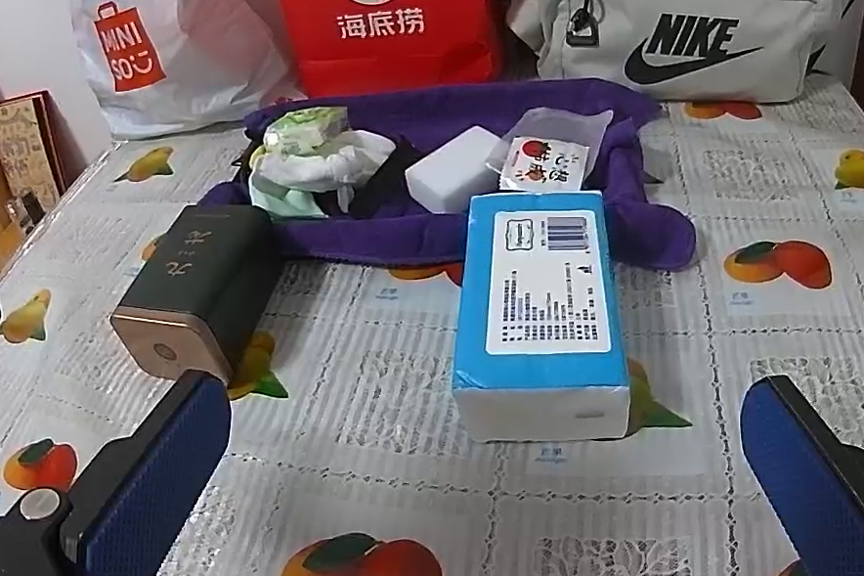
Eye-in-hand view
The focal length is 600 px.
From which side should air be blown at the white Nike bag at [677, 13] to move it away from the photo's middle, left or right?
left
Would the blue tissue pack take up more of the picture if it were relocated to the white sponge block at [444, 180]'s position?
no
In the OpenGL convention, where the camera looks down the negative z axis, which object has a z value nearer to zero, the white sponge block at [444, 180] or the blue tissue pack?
the blue tissue pack
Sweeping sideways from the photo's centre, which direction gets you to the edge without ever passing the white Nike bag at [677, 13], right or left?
left
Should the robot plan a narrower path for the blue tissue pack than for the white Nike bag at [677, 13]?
yes
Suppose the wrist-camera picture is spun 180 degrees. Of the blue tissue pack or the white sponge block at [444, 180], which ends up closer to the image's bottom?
the white sponge block
